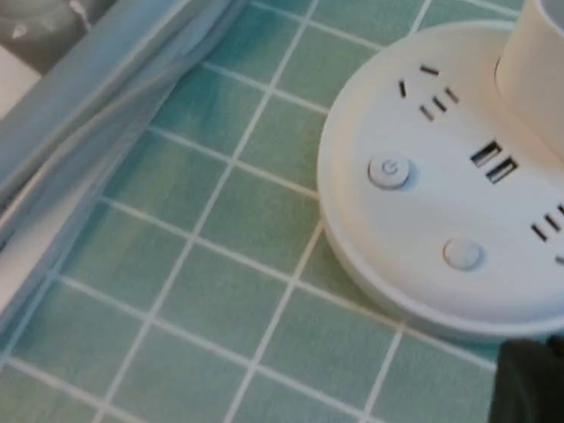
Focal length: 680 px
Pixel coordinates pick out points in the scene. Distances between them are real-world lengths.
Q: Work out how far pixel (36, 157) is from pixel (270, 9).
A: Around 12.6 cm, point to point.
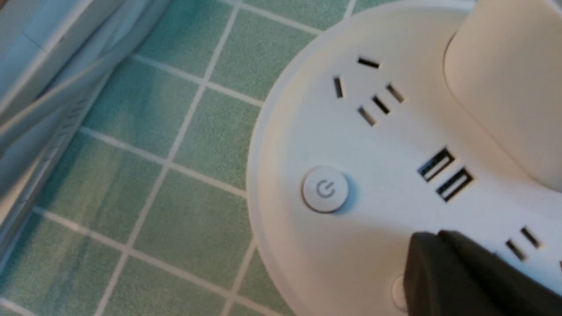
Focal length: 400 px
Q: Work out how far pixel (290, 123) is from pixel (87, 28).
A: Around 8.9 cm, point to point.
